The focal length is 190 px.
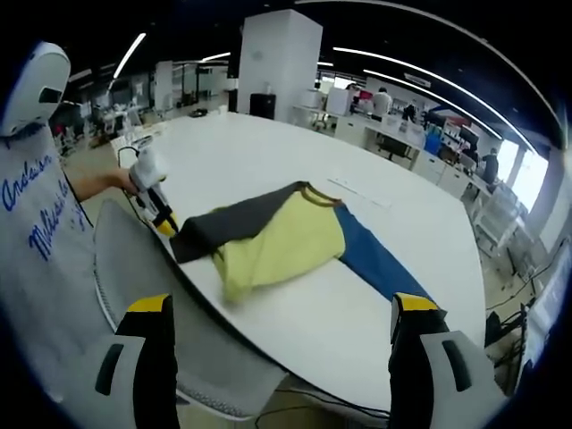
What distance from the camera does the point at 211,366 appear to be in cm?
20.6

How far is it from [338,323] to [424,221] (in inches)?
21.38

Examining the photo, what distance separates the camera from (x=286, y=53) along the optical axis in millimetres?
2095

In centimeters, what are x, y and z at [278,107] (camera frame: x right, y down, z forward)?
(-7.1, -176.8, 274.0)

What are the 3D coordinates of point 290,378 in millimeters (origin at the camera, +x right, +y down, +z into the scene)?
(13, 253, 212)

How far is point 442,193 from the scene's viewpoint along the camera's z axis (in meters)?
0.800

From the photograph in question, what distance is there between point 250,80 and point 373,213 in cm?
328.5

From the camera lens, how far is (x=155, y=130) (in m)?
1.075

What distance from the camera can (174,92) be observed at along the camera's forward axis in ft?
14.867

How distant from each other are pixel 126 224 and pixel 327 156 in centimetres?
88.3

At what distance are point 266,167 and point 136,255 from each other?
0.548m

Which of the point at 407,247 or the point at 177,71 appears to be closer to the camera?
the point at 407,247

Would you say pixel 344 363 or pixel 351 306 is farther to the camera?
pixel 351 306

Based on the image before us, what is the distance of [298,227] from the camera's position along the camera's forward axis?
46.5 centimetres

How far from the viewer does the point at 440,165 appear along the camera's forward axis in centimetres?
164.4

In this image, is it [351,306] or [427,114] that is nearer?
[351,306]

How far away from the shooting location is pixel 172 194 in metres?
0.527

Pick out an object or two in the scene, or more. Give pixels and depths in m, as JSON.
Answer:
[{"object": "white table", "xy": [268, 161], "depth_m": 0.763}, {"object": "garment", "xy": [286, 237], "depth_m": 0.431}, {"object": "grey chair", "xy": [134, 268], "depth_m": 0.312}]
